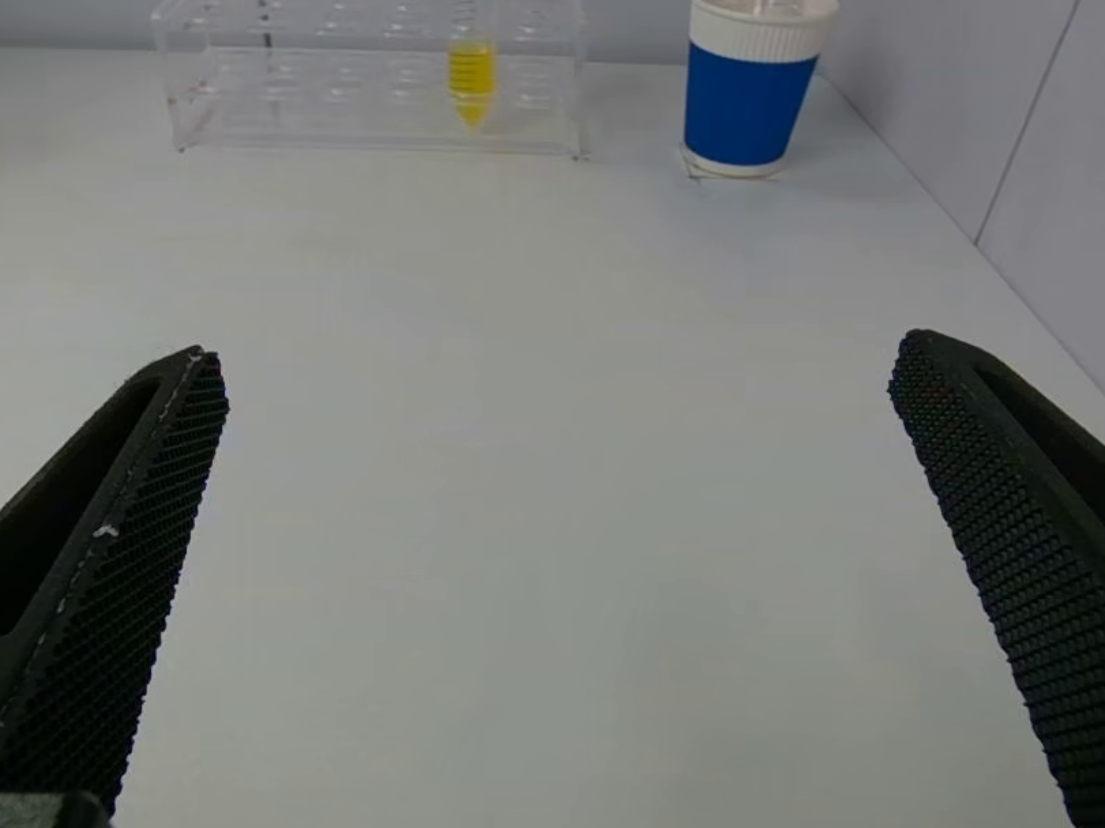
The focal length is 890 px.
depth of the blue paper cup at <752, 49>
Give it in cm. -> 45.2 cm.
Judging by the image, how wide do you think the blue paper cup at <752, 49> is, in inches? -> 2.5 in.
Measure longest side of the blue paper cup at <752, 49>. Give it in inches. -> 3.5 in.
